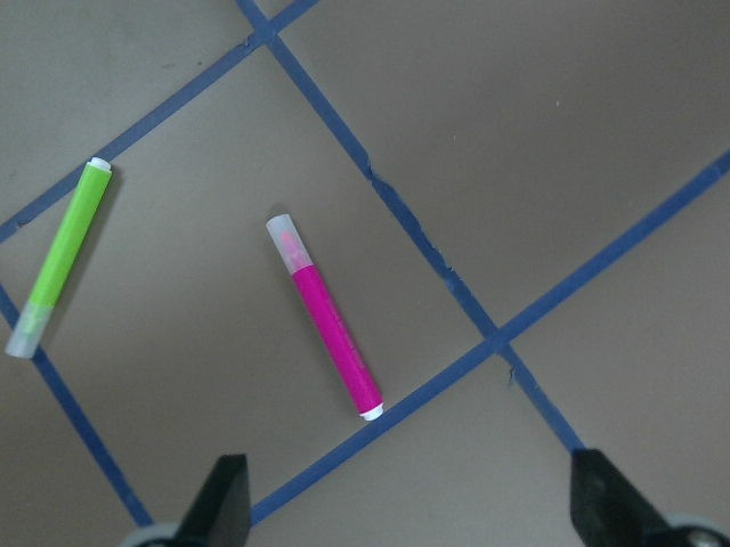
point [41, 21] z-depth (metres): 0.335
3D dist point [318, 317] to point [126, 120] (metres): 0.168
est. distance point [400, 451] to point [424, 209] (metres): 0.134
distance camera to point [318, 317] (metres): 0.293
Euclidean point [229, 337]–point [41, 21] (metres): 0.240
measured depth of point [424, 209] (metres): 0.304
